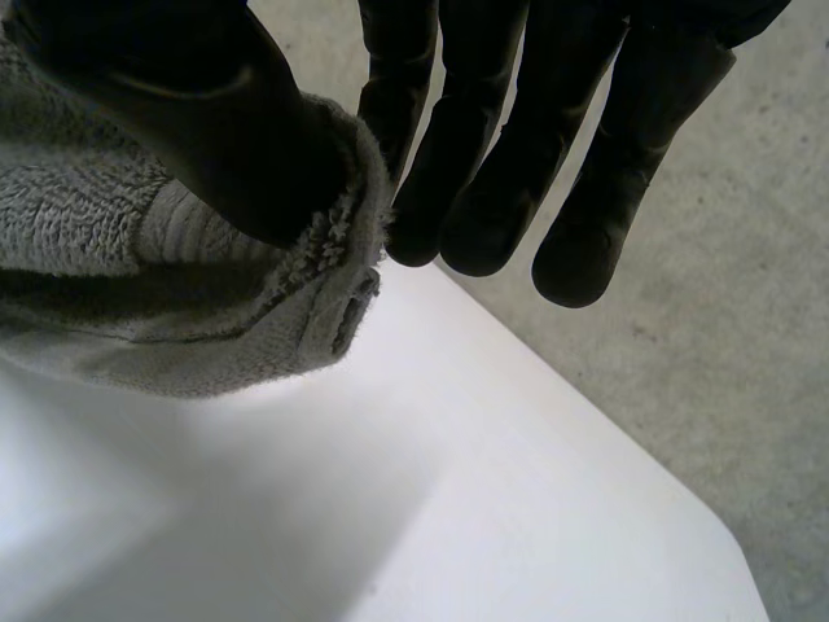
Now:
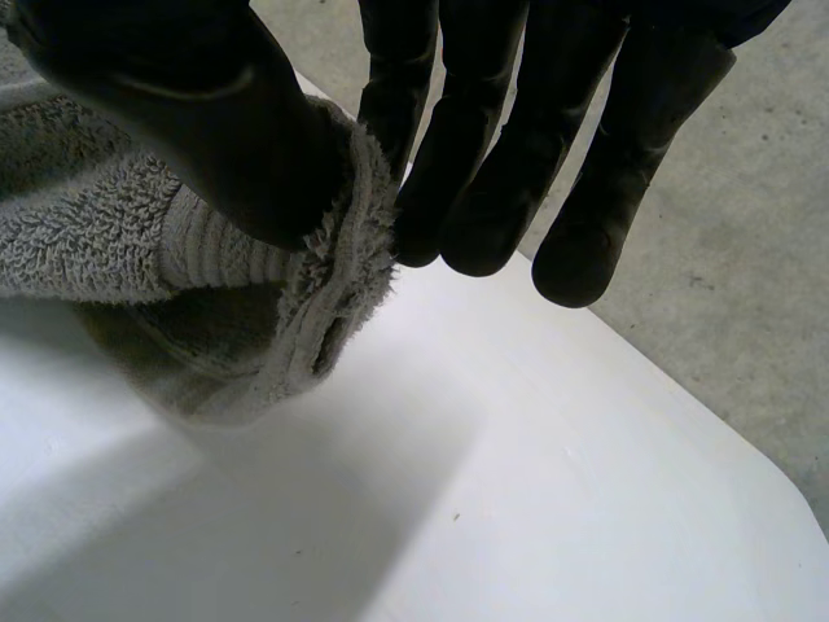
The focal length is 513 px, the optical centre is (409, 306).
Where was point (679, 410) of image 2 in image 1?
[621, 459]
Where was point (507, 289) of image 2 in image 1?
[457, 337]
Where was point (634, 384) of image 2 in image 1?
[578, 433]
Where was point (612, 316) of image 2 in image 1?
[560, 364]
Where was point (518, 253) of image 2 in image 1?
[471, 299]
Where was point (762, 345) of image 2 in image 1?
[700, 395]
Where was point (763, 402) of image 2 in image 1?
[702, 450]
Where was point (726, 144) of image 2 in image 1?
[665, 204]
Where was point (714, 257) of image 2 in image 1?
[656, 309]
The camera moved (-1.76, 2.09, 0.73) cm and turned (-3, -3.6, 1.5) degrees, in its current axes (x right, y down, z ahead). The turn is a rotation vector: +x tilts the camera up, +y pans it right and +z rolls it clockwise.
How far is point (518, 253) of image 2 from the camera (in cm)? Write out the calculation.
Same point in image 1: (471, 299)
Lens distortion: small
Corrected for the turn = (471, 299) rotated by (3, 3.6, -1.5) degrees = (504, 270)
Disparity in y = 270 − 253 = 17 px
Pixels from centre = 270 − 306 = -36 px
Depth = (focal length × move down − pixels from centre × move ahead) ÷ disparity = (513 × 2.09 − (-36) × 0.73) ÷ 17 = (1072.17 − (-26.28)) ÷ 17 = 1098.45 ÷ 17 = 64.6 cm
